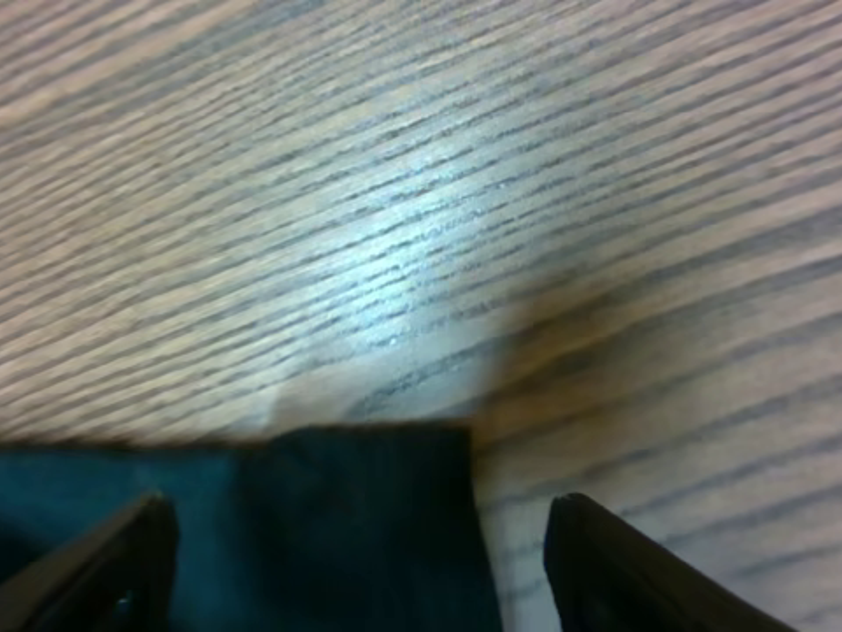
Pointing the fingers straight at the dark greenish-black cloth garment at (332, 536) calls for a shift of 0.2 inches left and 1.1 inches down.
